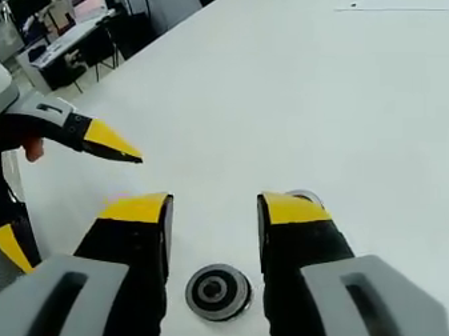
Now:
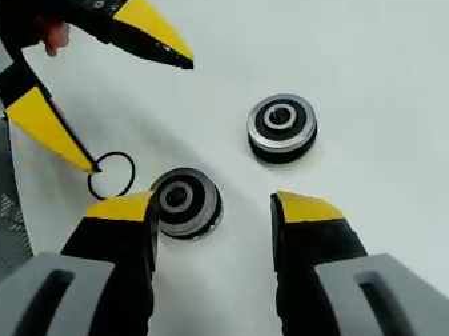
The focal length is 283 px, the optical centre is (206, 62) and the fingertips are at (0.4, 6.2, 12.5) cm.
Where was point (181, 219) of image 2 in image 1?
[217, 307]
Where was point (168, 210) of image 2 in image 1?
[206, 300]
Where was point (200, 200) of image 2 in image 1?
[233, 291]
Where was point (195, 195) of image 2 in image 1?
[228, 287]
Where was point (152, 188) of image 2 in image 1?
[189, 284]
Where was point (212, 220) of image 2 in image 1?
[243, 306]
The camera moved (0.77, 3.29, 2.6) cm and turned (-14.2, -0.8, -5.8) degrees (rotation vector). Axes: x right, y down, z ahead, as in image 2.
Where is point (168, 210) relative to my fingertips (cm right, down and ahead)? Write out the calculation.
Same point in image 1: (206, 300)
Lens distortion: too large to triangulate
Estimated depth ≈ 13.6 cm
Right of the camera ≈ -2.0 cm
Down from the camera ≈ 7.9 cm
Offset = (right, down, depth) - fingertips = (-2.0, 7.9, 13.6) - (0.4, 6.2, 12.5) = (-2.4, 1.7, 1.1) cm
Would closing now pinch that exact spot? maybe
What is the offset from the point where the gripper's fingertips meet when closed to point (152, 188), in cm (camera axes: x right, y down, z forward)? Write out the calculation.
Same point in image 1: (189, 284)
Lens distortion: too large to triangulate
Estimated depth ≈ 15.1 cm
Right of the camera ≈ -3.1 cm
Down from the camera ≈ 7.4 cm
Offset = (right, down, depth) - fingertips = (-3.1, 7.4, 15.1) - (0.4, 6.2, 12.5) = (-3.5, 1.2, 2.6) cm
Would closing now pinch that exact spot? no
